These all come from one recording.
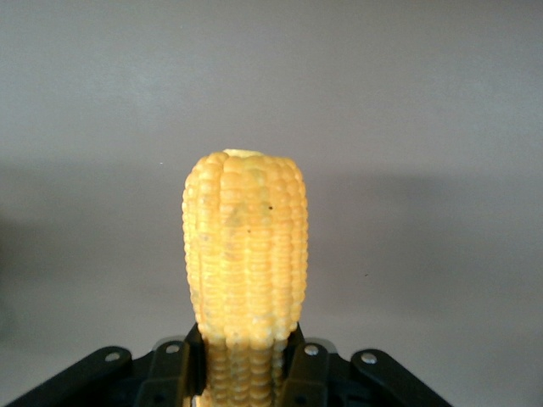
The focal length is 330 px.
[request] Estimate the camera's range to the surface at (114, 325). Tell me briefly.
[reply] The surface at (114, 325) is at a depth of 17.0 inches.
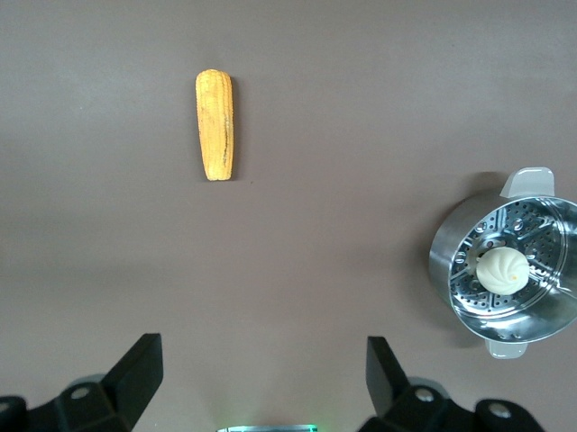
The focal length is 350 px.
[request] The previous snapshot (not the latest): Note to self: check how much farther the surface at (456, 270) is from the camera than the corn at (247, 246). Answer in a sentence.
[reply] The surface at (456, 270) sits deeper in the scene than the corn at (247, 246), by 10.8 inches.
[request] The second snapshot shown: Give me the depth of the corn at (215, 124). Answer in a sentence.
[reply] From the lens, the corn at (215, 124) is about 19.2 inches away.
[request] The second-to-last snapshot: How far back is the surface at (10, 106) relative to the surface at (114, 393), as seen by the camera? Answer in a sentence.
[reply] From the camera, the surface at (10, 106) is more distant than the surface at (114, 393) by 10.6 inches.
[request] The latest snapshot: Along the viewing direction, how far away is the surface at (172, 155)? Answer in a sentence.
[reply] The distance between the lens and the surface at (172, 155) is 21.3 inches.
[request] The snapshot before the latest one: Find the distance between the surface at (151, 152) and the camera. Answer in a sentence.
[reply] The camera sees the surface at (151, 152) at a depth of 14.7 inches.
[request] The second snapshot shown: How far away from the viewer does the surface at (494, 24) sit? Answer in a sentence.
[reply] The camera's distance to the surface at (494, 24) comes out to 19.8 inches.
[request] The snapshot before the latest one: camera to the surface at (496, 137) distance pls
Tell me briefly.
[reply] The scene depth at the surface at (496, 137) is 13.8 inches.
